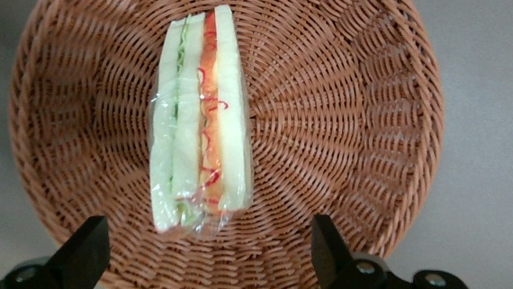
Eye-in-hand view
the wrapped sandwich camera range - 175 mm
